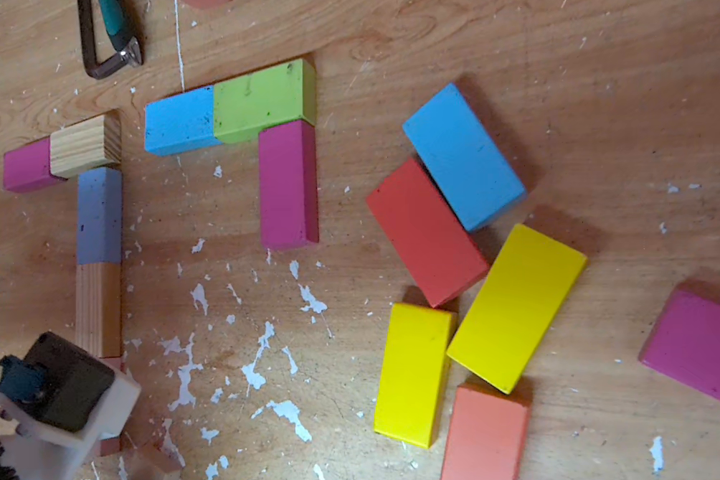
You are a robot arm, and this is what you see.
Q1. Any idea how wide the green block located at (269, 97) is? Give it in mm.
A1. 32

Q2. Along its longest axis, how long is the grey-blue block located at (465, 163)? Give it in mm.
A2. 59

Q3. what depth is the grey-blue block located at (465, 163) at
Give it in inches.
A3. 8.4

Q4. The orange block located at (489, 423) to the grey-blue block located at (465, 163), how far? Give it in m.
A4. 0.105

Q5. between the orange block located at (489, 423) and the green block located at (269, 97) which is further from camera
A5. green block

